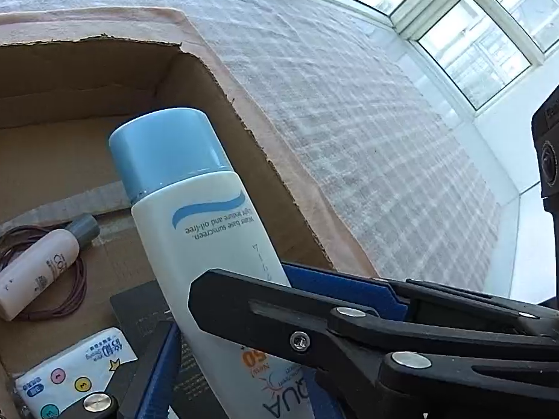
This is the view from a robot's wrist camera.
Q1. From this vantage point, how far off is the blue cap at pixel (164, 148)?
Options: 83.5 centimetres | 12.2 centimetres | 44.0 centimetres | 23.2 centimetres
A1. 12.2 centimetres

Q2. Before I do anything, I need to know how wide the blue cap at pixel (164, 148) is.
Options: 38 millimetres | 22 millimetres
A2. 38 millimetres

